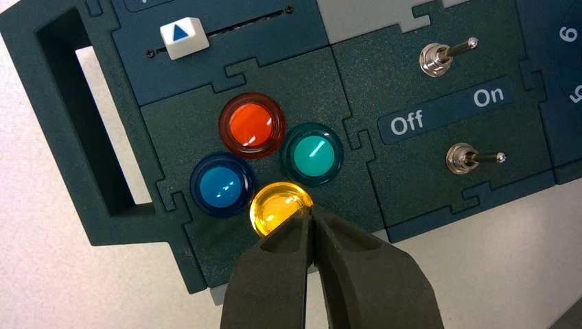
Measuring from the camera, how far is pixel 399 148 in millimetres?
156

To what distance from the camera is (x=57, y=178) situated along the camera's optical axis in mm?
228

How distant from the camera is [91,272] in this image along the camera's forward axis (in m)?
0.237

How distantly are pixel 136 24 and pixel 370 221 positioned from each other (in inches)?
6.02

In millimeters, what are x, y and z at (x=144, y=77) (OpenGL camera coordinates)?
(-71, 44, -144)

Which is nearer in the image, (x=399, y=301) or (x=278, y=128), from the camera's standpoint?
(x=399, y=301)

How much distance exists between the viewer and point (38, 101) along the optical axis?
14.2cm

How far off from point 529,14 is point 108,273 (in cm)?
32.9

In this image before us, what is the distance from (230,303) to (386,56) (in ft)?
0.446

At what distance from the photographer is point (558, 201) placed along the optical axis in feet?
0.854

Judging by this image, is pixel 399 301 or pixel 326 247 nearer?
pixel 399 301

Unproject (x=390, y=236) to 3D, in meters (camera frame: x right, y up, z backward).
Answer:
(0.054, -0.037, -0.160)

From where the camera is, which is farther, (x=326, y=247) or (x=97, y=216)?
(x=97, y=216)

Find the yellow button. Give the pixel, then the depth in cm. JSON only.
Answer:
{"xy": [278, 205], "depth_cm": 15.1}

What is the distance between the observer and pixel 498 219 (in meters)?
0.257

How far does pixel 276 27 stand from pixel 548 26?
5.61 inches

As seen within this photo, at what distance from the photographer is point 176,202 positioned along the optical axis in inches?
5.94

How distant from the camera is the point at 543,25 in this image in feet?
0.508
